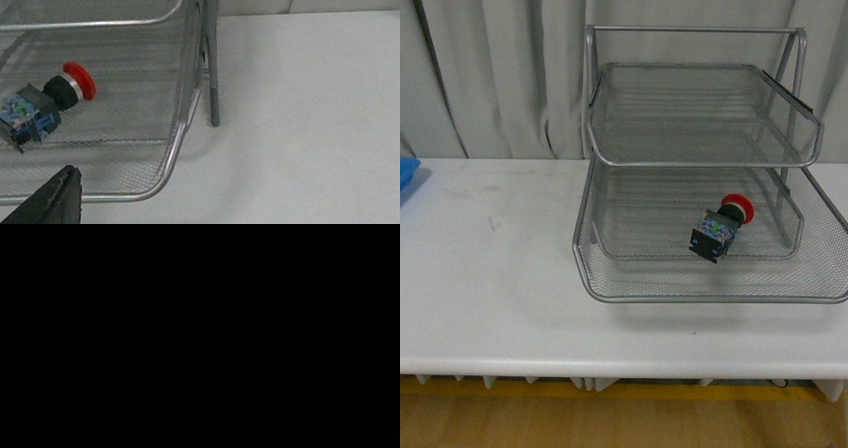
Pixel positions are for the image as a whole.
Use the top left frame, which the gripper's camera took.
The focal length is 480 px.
What's the remaining forward stroke to the button at <41, 102> in cm? No need to be exact. Number only.
Answer: 23
How far sideways must you move the gripper to be aligned with the button at <41, 102> in cm? No need to be exact.
Answer: 15 to the left
